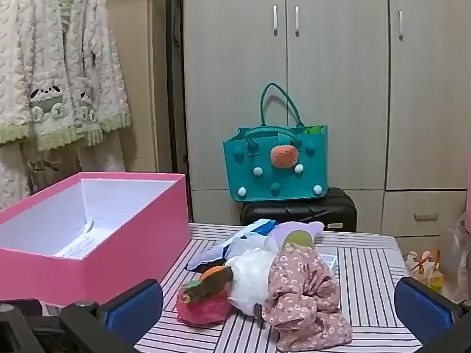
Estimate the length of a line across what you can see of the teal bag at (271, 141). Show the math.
True size ≈ 29.6 cm
Endpoints: (223, 143), (327, 139)
Size in the image = √((327 - 223)² + (143 - 139)²) = 104 px
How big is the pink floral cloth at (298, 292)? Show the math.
True size ≈ 10.3 cm
Endpoints: (284, 246), (315, 349)
Size in the image = √((315 - 284)² + (349 - 246)²) = 108 px
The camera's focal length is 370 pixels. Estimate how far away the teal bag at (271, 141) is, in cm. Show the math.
Distance = focal length × true size / size in the image = 370 × 29.6 / 104 = 105.3 cm
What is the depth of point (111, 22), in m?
1.181
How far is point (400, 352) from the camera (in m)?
0.319
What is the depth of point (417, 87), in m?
1.147
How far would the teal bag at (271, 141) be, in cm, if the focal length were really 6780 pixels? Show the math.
Distance = focal length × true size / size in the image = 6780 × 29.6 / 104 = 1929.7 cm
